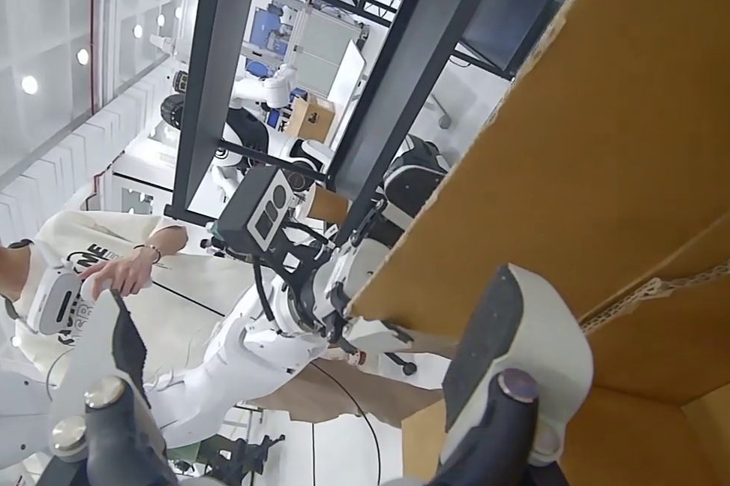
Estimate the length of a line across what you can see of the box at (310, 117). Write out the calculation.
Actual size ≈ 18.9 cm
Endpoints: (291, 112), (331, 124)
Size in the image = √((331 − 291)² + (124 − 112)²) = 42 px
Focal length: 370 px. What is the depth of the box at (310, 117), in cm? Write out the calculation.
Depth = focal length × actual size / size in the image = 370 × 18.9 / 42 = 166.5 cm
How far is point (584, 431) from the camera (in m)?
0.206
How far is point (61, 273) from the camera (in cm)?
75.4
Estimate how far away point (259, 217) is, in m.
0.263
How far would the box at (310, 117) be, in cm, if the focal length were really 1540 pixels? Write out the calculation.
Depth = focal length × actual size / size in the image = 1540 × 18.9 / 42 = 693.0 cm
